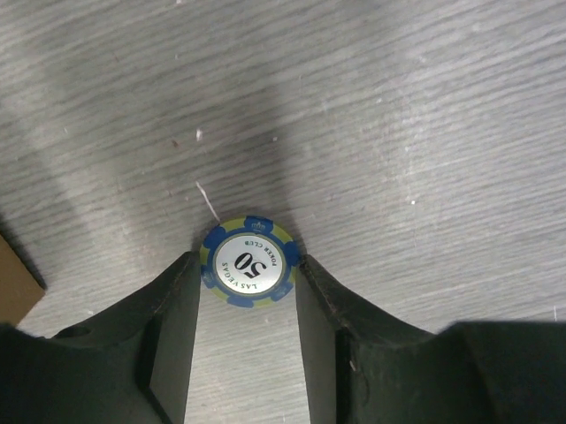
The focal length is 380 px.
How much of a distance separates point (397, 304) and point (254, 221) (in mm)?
70

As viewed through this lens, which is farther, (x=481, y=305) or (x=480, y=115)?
(x=481, y=305)

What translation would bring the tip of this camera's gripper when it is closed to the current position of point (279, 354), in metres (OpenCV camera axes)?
(0.012, 0.044, 0.021)

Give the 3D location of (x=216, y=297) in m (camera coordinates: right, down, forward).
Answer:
(-0.028, 0.035, 0.156)

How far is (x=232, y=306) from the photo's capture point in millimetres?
159

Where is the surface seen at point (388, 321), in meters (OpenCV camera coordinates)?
(0.023, 0.024, 0.084)

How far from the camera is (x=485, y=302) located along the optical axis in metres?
0.162

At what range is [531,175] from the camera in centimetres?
14.2

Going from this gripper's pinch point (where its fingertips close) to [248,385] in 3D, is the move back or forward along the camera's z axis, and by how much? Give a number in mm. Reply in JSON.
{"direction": "forward", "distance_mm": 27}

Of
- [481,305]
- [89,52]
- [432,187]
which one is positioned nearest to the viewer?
[89,52]

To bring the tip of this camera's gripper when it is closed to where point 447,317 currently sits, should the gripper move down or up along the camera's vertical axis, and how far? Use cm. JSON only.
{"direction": "down", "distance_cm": 2.4}

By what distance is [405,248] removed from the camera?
0.498 feet

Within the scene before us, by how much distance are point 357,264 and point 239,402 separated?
90 mm

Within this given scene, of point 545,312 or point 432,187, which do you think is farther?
point 545,312

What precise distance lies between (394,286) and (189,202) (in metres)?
0.088

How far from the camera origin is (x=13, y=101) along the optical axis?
125mm

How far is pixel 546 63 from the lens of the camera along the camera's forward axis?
0.129 m

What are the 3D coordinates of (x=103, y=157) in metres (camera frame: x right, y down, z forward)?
(-0.065, -0.020, 0.133)

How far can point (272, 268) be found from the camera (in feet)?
0.483

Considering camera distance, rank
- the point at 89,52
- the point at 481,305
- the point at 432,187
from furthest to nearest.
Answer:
the point at 481,305
the point at 432,187
the point at 89,52

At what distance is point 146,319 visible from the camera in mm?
79

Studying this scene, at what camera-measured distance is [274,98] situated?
0.129 m

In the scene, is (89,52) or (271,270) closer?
(89,52)

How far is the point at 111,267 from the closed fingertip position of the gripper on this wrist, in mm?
55

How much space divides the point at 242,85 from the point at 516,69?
3.49 inches

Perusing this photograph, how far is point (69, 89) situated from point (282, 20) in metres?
0.075
